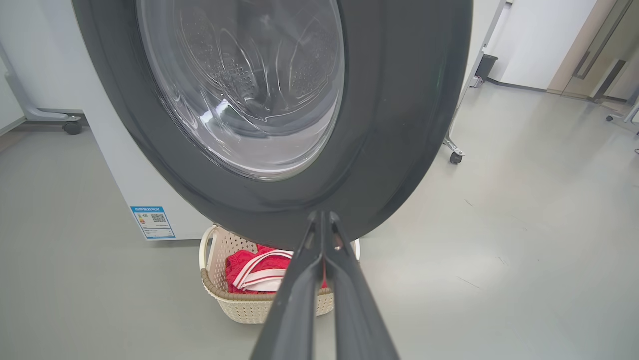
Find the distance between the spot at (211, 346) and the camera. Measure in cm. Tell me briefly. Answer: The spot at (211, 346) has a depth from the camera of 42.4 cm.
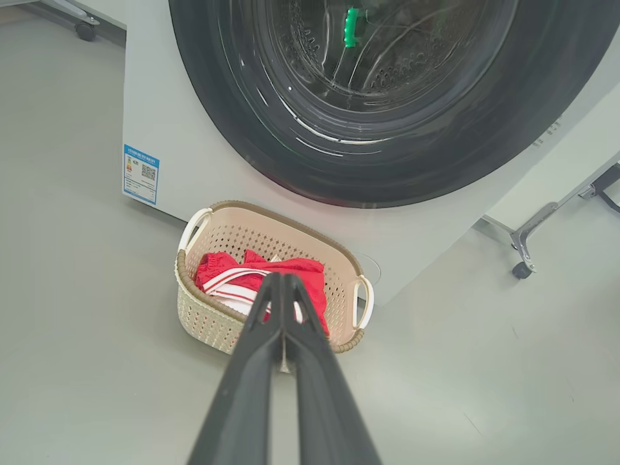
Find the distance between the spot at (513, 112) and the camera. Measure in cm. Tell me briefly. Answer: The spot at (513, 112) has a depth from the camera of 39.1 cm.
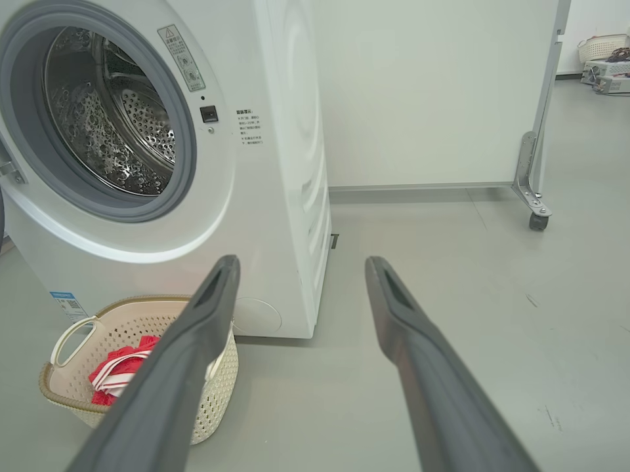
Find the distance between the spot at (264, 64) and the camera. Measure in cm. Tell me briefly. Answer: The spot at (264, 64) has a depth from the camera of 39.4 cm.
